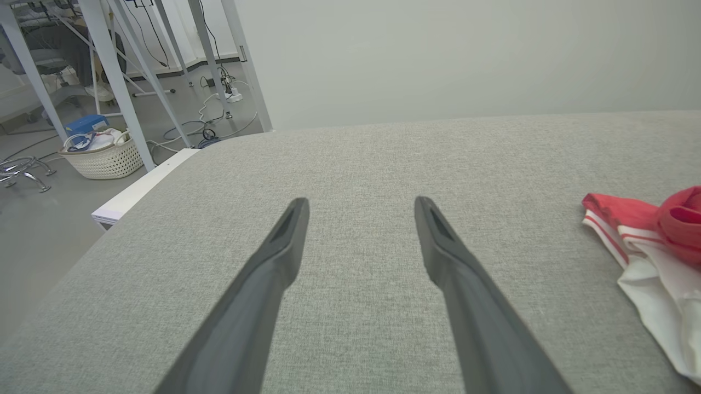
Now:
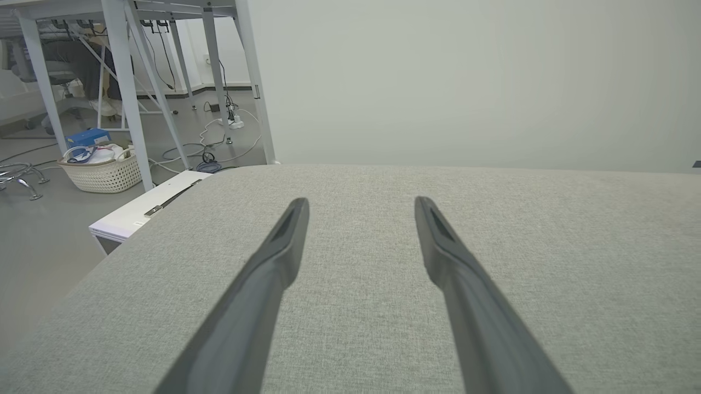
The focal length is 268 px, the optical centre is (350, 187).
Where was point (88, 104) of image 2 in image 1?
[84, 91]
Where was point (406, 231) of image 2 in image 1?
[415, 195]
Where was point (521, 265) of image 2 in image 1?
[559, 227]
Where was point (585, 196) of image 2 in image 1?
[628, 140]
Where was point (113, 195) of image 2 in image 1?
[118, 180]
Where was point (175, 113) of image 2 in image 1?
[172, 91]
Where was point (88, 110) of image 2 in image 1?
[86, 97]
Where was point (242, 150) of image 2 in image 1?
[242, 123]
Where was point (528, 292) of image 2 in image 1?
[570, 259]
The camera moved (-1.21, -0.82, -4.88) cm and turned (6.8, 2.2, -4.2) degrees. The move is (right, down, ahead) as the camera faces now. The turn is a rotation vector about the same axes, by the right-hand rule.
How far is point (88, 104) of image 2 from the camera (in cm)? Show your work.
Match in image 1: (84, 91)
Lens distortion: too large to triangulate
Depth ≈ 211.8 cm
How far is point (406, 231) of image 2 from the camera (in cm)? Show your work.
Match in image 1: (415, 195)
Lens distortion: small
Corrected for the turn = (415, 195) rotated by (-6.8, -2.2, 4.2) degrees = (403, 231)
Parallax in x = 403 − 406 = -3 px, too small to triangulate
Depth ≈ 31.1 cm
